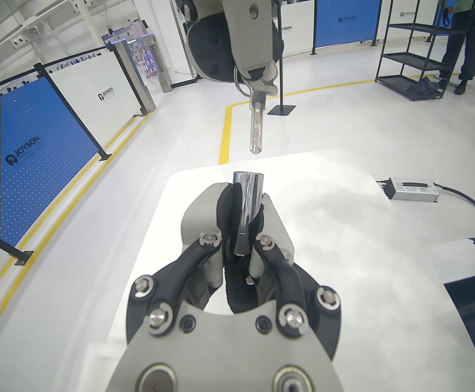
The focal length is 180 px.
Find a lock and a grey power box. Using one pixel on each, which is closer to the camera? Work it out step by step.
Lock: pixel (247, 193), depth ≈ 9.9 cm
Grey power box: pixel (408, 184), depth ≈ 102.1 cm
Compare the depths: 9.9 < 102.1
Answer: lock
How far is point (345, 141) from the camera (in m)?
1.631
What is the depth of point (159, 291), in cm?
6.7
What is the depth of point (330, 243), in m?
0.351
